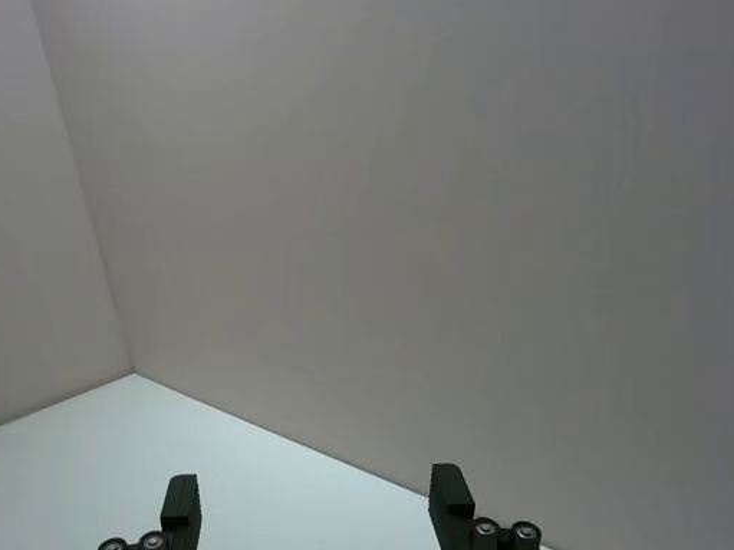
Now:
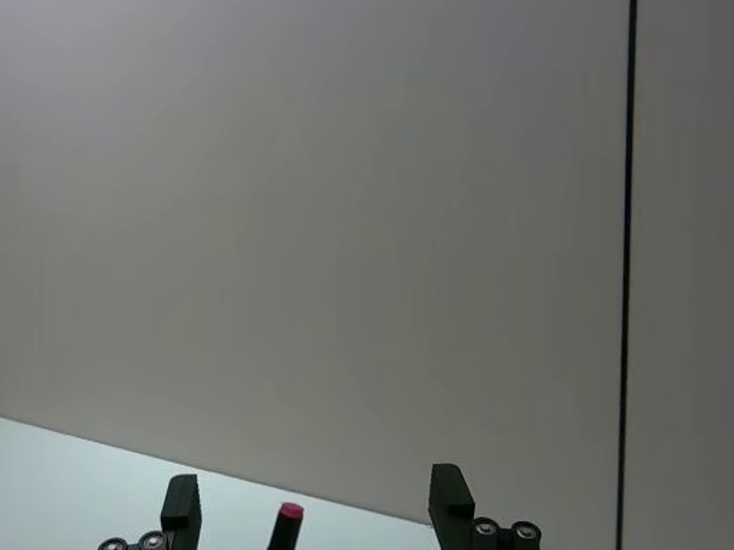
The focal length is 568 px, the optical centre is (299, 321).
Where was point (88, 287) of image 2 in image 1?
[220, 247]
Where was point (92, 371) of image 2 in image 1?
[227, 338]
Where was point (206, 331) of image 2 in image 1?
[344, 301]
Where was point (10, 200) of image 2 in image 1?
[145, 152]
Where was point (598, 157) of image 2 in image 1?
out of view
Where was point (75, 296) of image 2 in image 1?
[208, 257]
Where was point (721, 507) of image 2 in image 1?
out of view
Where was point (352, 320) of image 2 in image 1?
[534, 297]
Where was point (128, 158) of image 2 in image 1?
[256, 93]
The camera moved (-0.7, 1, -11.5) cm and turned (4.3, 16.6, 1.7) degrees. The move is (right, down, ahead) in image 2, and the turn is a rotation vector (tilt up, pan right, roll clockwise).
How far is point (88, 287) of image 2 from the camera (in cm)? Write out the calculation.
Same point in image 1: (220, 247)
Lens distortion: small
Without the rotation = (220, 247) rotated by (-4.3, -16.6, -1.7) degrees = (39, 291)
Parallax in x = 39 - 88 = -49 px
Pixels from centre = 39 - 299 = -260 px
Depth = (focal length · move right - pixels from centre · move ahead) / parallax = (568 · (-0.7) - (-260) · (-11.5)) / (-49) = (-397.6 - 2990) / (-49) = -3387.6 / (-49) = 69.1 cm
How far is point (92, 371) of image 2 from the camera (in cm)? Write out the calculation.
Same point in image 1: (227, 338)
Lens distortion: small
Without the rotation = (227, 338) rotated by (-4.3, -16.6, -1.7) degrees = (48, 389)
Parallax in x = 48 - 92 = -44 px
Pixels from centre = 48 - 299 = -251 px
Depth = (focal length · move right - pixels from centre · move ahead) / parallax = (568 · (-0.7) - (-251) · (-11.5)) / (-44) = (-397.6 - 2886.5) / (-44) = -3284.1 / (-44) = 74.6 cm
